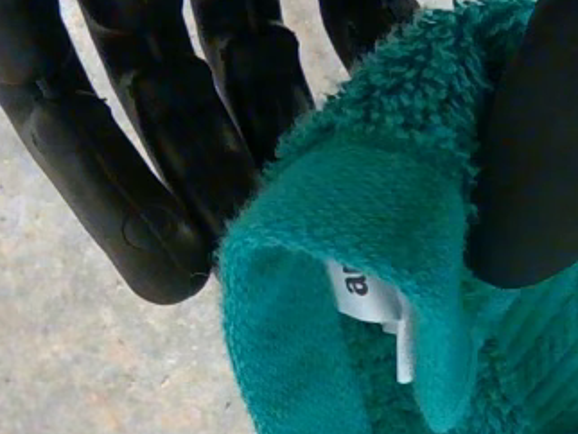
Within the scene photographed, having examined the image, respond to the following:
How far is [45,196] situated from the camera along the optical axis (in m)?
0.640

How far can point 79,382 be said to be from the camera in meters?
0.641

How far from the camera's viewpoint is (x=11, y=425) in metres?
0.626

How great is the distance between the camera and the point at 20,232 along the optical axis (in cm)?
63.4

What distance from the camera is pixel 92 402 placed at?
64.3 cm
